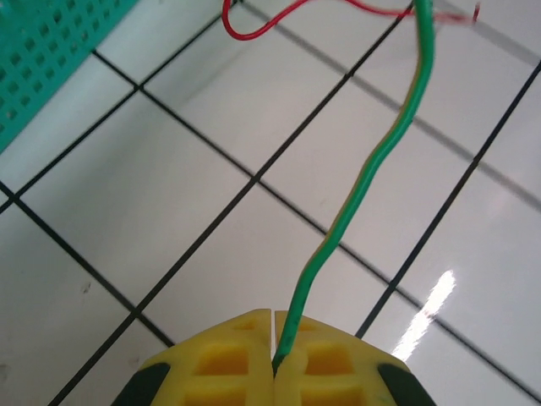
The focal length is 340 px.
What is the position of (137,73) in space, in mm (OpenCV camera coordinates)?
(-88, -88, 221)

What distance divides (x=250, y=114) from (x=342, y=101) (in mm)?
62

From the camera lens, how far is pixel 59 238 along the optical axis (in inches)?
7.38

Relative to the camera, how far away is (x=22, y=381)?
166 mm

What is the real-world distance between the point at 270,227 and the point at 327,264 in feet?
0.125

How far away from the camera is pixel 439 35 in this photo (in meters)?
0.242

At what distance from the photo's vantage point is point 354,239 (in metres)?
0.194

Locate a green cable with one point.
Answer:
(363, 182)

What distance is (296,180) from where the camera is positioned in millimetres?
204

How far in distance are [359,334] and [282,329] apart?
12.1 centimetres

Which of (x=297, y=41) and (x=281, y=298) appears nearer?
(x=281, y=298)

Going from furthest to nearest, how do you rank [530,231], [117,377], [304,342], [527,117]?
[527,117] → [530,231] → [117,377] → [304,342]

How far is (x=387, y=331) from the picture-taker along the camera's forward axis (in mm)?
180

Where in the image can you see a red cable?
(246, 36)

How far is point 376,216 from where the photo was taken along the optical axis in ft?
0.653

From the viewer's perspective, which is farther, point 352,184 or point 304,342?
point 352,184

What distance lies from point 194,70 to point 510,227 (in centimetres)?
22.4

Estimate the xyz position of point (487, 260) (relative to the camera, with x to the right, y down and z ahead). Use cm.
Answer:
(12.8, 3.3, 19.4)

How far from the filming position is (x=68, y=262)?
0.602 ft
